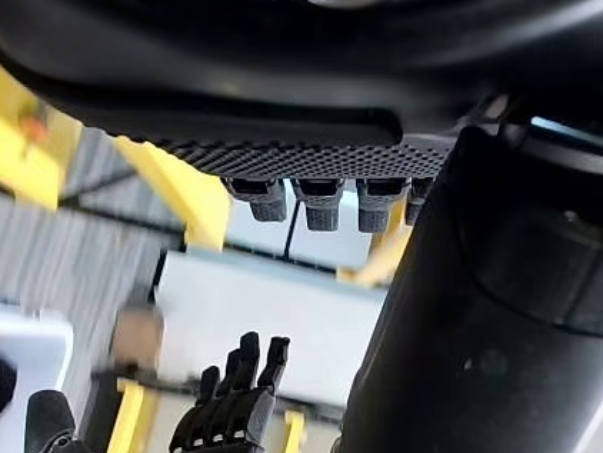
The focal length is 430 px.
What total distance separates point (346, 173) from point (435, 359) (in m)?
0.05

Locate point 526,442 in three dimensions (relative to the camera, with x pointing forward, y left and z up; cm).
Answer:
(6.4, -3.6, -3.5)

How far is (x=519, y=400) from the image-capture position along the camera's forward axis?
62 mm

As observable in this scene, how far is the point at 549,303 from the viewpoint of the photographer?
0.06 meters

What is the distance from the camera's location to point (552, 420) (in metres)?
0.06

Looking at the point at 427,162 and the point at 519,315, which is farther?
the point at 427,162

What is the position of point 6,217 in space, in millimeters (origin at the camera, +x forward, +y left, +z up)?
(1182, 722, 16)

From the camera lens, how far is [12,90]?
2.757 feet

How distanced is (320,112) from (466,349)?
41mm

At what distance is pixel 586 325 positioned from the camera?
0.181ft

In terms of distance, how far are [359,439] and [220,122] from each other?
0.205ft

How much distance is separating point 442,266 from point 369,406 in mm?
33

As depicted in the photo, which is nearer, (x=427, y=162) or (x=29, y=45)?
(x=29, y=45)

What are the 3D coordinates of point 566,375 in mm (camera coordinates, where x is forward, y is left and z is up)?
(58, -39, -22)

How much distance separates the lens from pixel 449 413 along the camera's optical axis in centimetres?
6.6

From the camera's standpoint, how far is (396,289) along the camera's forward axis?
0.07m

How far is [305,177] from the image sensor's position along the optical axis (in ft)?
0.34

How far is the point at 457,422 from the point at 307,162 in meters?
0.06

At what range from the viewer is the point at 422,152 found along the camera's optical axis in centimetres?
7.4
